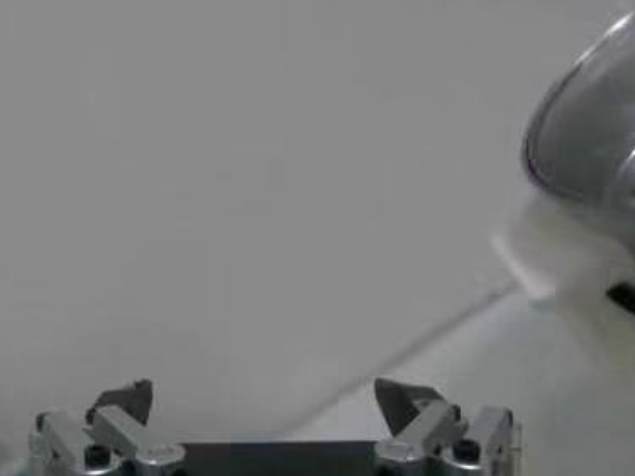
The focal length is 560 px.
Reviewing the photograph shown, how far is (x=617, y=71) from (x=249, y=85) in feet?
1.05

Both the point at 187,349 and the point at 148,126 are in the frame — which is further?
the point at 187,349

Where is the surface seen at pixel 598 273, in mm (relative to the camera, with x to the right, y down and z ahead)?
(127, 17, 276)

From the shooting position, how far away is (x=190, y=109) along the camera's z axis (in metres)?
0.58

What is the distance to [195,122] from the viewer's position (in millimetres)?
583

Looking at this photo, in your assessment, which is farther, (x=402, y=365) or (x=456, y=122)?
(x=402, y=365)

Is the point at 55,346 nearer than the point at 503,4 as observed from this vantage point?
No

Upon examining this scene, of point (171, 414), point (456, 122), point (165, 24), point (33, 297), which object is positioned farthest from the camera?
point (171, 414)

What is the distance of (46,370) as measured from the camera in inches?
27.09

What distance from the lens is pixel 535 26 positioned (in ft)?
1.83

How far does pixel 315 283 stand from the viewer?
25.43 inches

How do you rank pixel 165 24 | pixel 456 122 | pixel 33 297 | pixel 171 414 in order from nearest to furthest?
pixel 165 24 < pixel 456 122 < pixel 33 297 < pixel 171 414

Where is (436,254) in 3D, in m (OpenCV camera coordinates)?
(0.126, 0.019, 0.635)

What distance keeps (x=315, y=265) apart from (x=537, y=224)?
346mm

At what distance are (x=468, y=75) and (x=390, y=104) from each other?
0.252 feet

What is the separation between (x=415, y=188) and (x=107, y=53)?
1.154ft

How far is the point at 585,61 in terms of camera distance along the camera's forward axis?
400mm

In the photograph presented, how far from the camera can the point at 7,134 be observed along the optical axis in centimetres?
58.5

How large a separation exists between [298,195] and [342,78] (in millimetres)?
128

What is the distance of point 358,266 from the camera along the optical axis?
2.095 ft

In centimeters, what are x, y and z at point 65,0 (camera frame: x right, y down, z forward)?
(-25.5, -24.0, 53.8)

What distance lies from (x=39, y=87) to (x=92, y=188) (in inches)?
4.78

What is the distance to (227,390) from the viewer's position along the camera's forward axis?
693 millimetres
